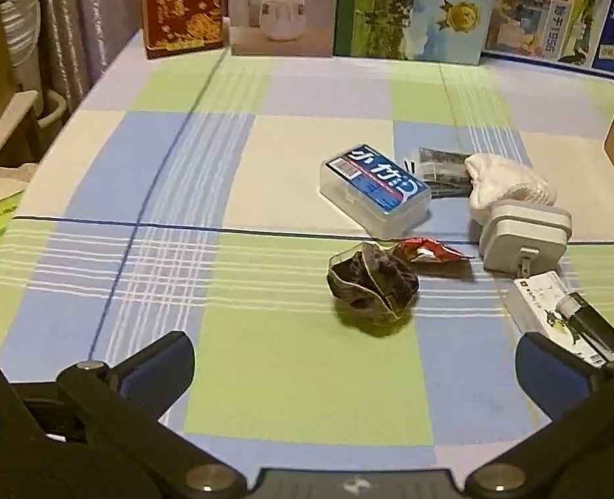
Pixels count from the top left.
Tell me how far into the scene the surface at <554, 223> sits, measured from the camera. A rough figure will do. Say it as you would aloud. Thirty-three centimetres
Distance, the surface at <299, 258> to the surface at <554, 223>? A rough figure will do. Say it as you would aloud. Nineteen centimetres
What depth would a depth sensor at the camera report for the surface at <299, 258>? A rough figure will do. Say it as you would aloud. Thirty-eight centimetres
